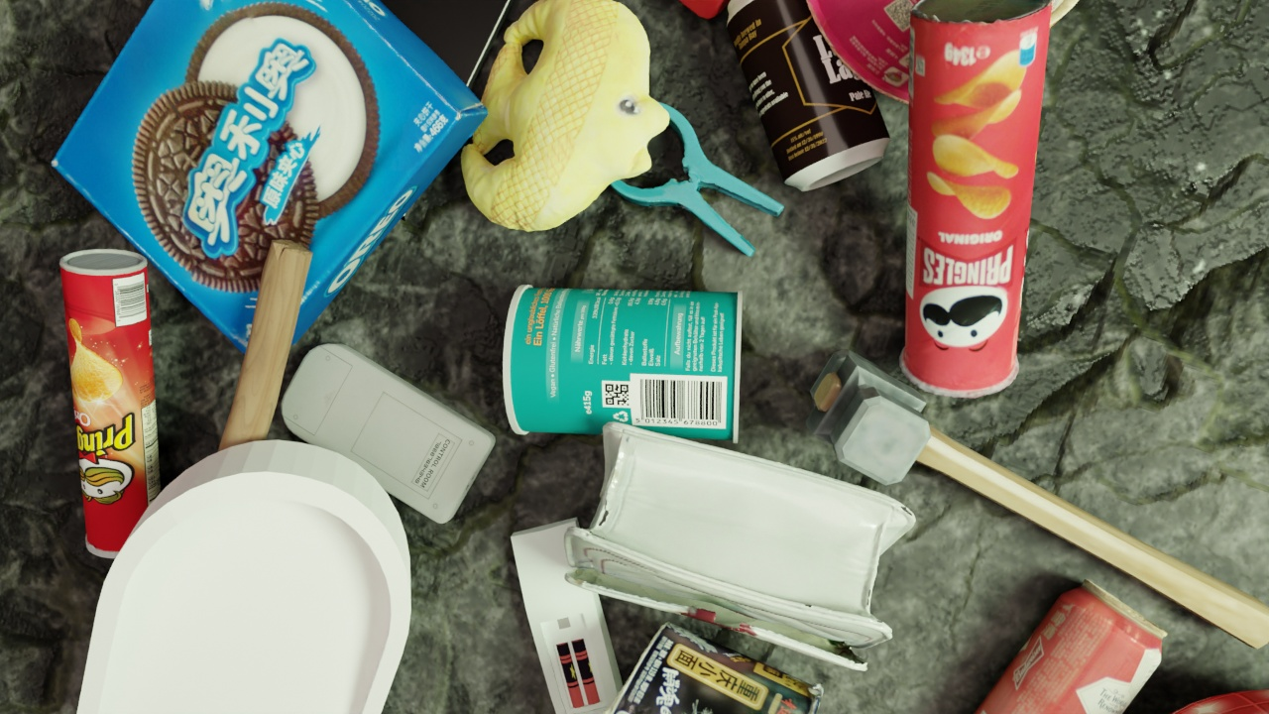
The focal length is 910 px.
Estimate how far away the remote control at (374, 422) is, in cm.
66.0
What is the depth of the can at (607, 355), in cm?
59.6
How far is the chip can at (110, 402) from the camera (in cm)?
63.3
